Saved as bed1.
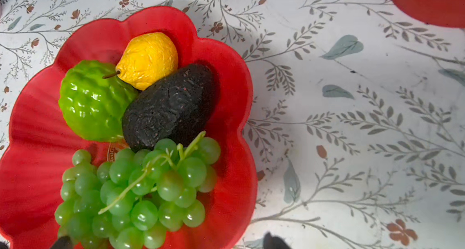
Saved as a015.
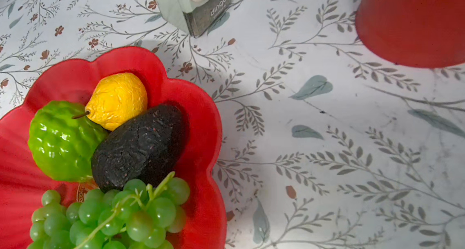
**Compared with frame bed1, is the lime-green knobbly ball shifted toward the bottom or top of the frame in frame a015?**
bottom

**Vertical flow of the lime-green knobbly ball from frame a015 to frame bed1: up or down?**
up

